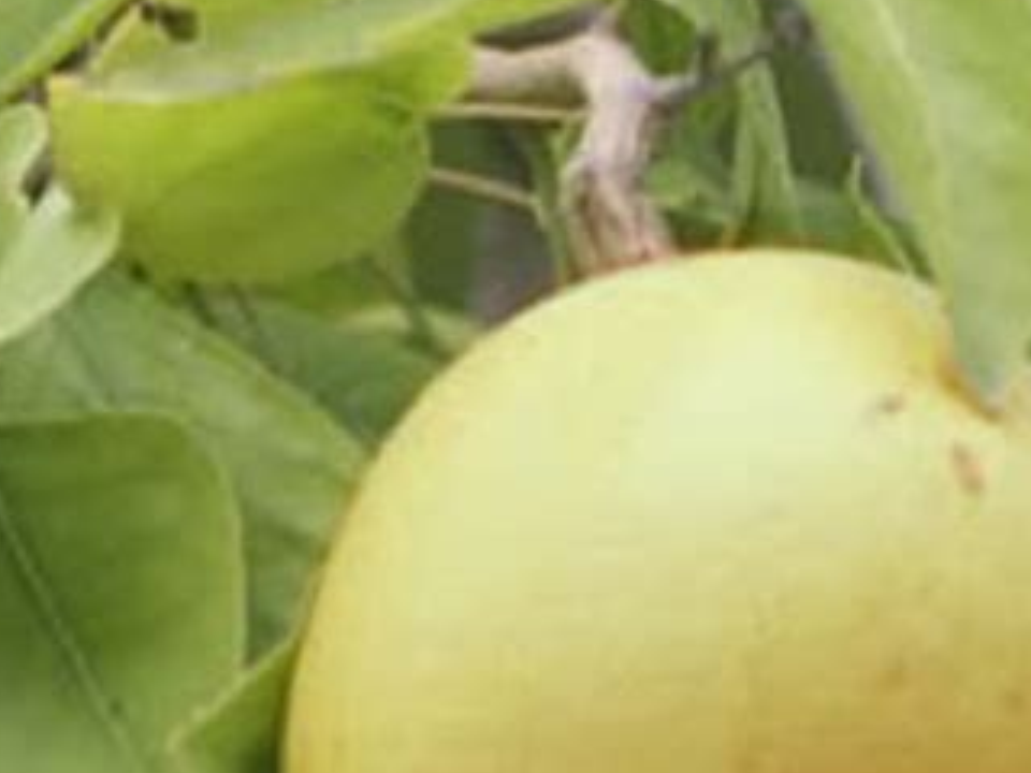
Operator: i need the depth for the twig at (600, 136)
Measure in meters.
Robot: 0.726 meters or so.
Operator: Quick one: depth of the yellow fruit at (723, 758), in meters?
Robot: That's 0.667 meters.
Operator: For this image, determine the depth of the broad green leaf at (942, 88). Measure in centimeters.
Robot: Roughly 69.5 centimeters.
